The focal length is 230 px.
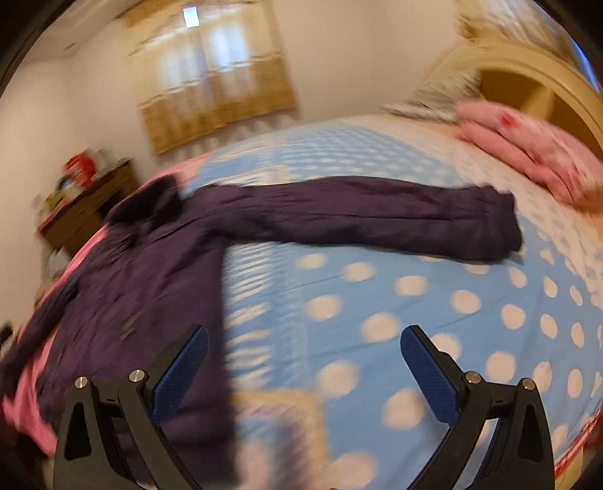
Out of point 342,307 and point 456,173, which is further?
point 456,173

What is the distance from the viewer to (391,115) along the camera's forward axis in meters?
1.052

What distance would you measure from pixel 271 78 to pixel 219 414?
7.173 feet

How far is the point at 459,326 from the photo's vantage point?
0.158m

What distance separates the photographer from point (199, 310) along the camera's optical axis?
0.668 ft

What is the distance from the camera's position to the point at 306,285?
0.233m

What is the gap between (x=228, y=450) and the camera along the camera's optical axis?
0.115 metres

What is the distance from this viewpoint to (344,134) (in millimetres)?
757

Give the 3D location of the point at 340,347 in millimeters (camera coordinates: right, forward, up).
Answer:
(29, 172, -70)

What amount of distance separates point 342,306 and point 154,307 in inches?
8.01

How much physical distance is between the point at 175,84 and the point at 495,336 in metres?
2.442

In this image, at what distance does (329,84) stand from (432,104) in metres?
1.131

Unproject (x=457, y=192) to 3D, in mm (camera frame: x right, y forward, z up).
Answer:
(171, 210, 75)

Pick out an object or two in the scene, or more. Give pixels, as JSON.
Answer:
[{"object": "pink folded bedding", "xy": [535, 151]}, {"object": "blue spotted sheet", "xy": [415, 320]}]

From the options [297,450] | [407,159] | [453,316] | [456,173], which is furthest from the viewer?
[407,159]

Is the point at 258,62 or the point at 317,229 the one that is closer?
the point at 317,229

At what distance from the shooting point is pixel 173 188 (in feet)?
1.357

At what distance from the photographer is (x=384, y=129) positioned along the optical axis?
2.461 ft
